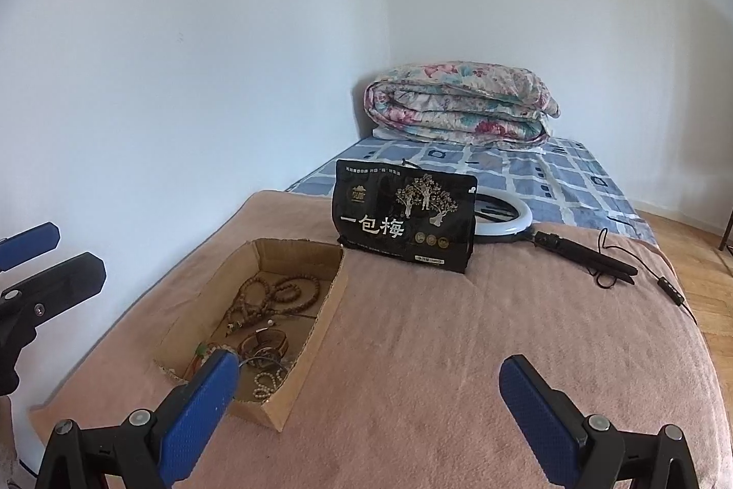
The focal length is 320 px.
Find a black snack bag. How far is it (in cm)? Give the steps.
Pixel: (404, 212)
Opposite edges: (397, 257), (410, 167)
Size in the image = √((410 − 397)² + (257 − 167)²) = 91 px
Physical size ≈ 14.5 cm
Depth = focal length × physical size / size in the image = 320 × 14.5 / 91 = 51.0 cm
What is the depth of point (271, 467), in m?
0.251
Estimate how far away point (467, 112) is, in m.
1.055
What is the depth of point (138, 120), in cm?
40.5
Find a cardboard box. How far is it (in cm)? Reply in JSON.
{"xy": [271, 259], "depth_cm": 49.0}
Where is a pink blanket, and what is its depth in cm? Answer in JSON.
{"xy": [399, 460], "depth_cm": 25.3}
